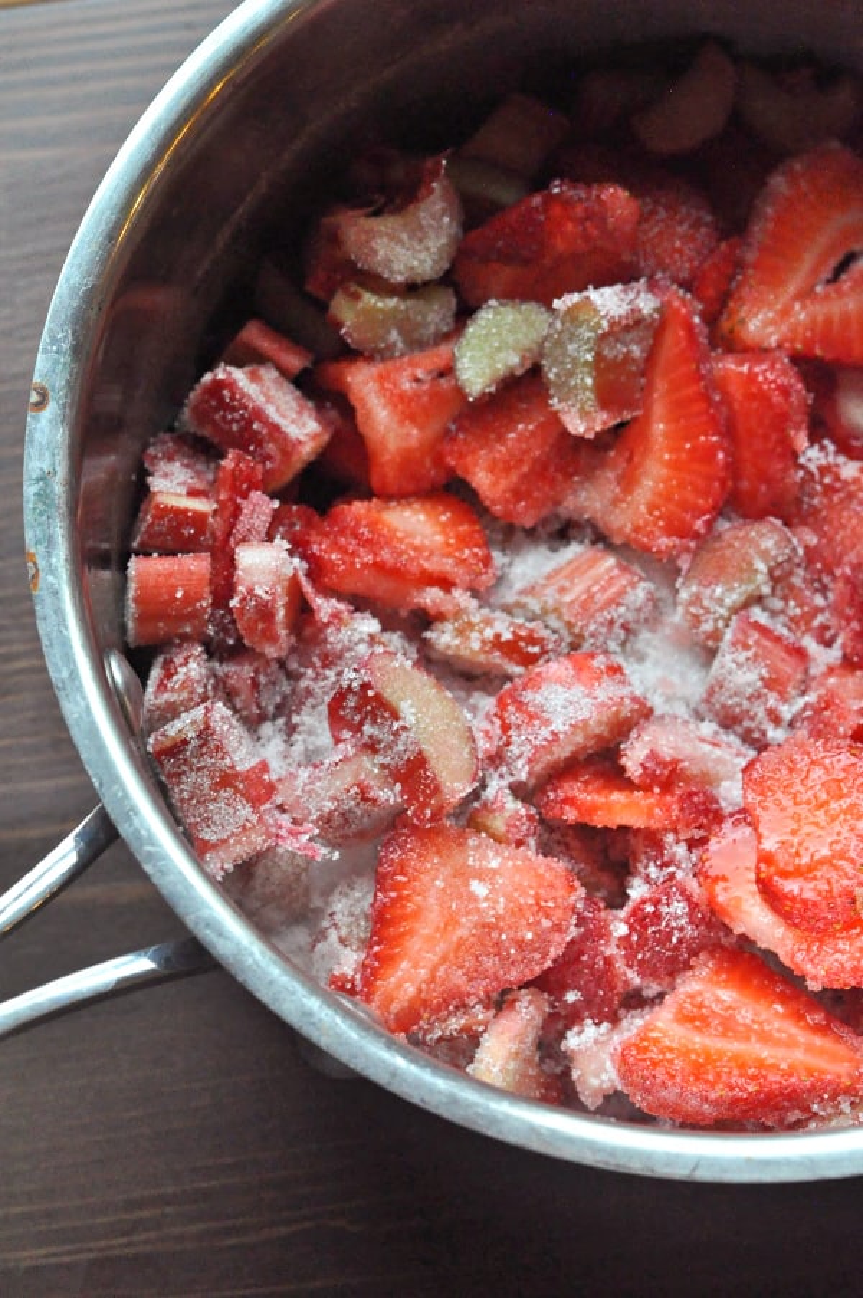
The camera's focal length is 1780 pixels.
range to the sliced strawberry located at (x=663, y=449) (mm)	275
real distance the sliced strawberry located at (x=663, y=449) to the chopped rhubarb located at (x=258, y=419) (mm)	62
deeper of point (x=384, y=239) and point (x=266, y=981)	point (x=384, y=239)
range to the chopped rhubarb located at (x=258, y=419) (mm)	270
est. distance point (x=384, y=239) to point (x=320, y=39) (mm)	31
point (x=266, y=981) / point (x=458, y=10) distance (mm)	144
